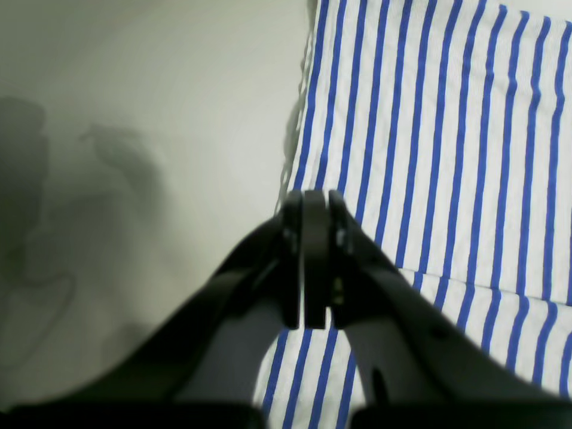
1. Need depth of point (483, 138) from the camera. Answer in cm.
23.5
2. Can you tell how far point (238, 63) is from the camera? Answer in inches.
10.4
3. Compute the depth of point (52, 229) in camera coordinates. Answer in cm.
26.5
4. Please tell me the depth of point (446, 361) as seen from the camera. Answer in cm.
5.3
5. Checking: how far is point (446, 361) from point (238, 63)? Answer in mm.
264
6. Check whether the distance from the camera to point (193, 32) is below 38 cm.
Yes
